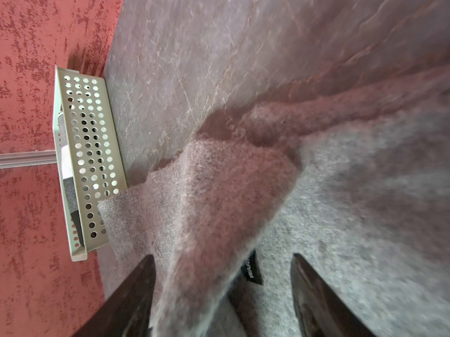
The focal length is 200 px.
* **the black label seen at 252,269 in-plane TCP correction:** 0.027 m to the right, 0.074 m down
* **fingers to the black label seen at 252,269 forward along the approach axis:** 0.052 m
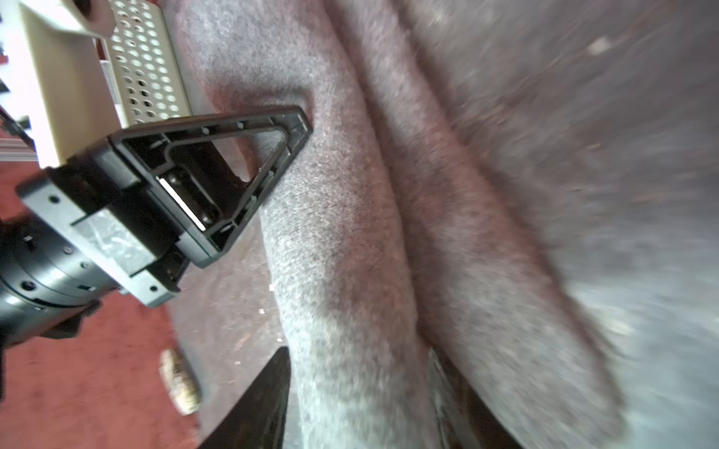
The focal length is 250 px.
* **the scarf seen at 341,233 in-plane TCP correction:** 0.007 m to the left, 0.029 m up
* **fingers to the scarf seen at 341,233 forward along the approach axis:** 0.043 m
